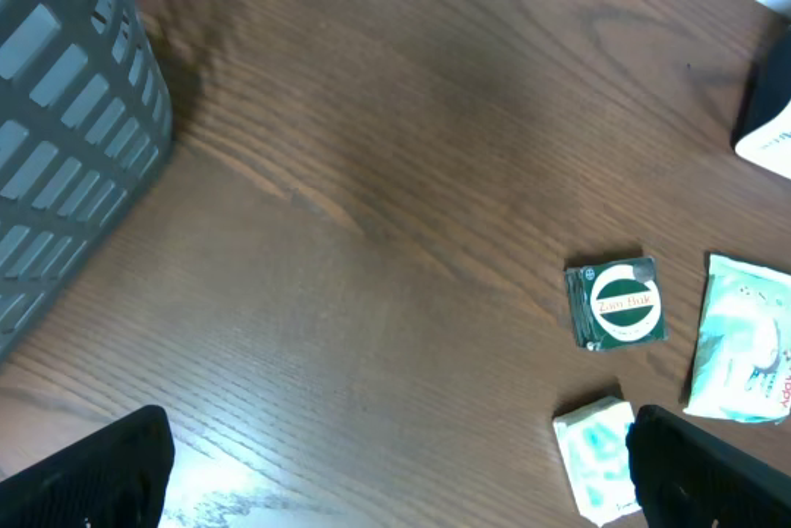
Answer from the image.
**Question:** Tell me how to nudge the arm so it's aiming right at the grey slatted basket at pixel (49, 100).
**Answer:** 12.7 cm to the left / 5.1 cm up

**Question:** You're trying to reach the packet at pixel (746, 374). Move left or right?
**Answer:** right

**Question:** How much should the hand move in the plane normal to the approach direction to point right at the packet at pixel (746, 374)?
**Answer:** 26.3 cm to the right / 15.6 cm down

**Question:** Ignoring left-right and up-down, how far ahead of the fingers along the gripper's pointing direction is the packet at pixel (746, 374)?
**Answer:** 21.1 cm

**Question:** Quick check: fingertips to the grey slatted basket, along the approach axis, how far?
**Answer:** 11.1 cm

